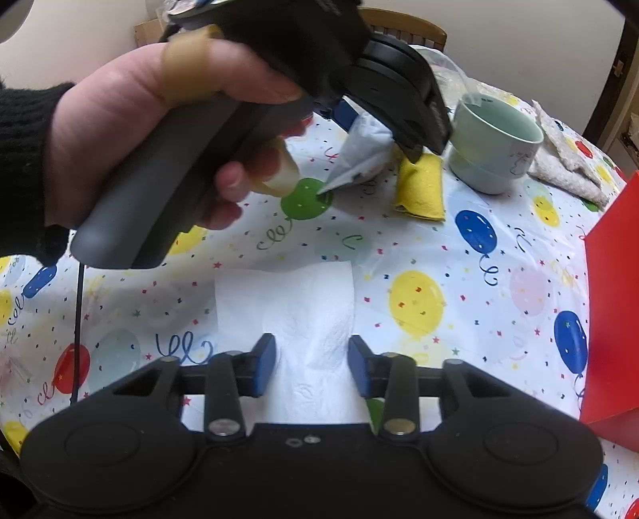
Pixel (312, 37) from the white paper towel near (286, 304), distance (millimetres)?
147 mm.
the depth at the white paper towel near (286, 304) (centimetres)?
18.4 cm.
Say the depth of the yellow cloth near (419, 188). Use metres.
0.225 m.
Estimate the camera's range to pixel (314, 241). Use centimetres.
21.2 cm.
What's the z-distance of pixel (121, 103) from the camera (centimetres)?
7.4 cm.
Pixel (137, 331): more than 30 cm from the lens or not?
Nope.
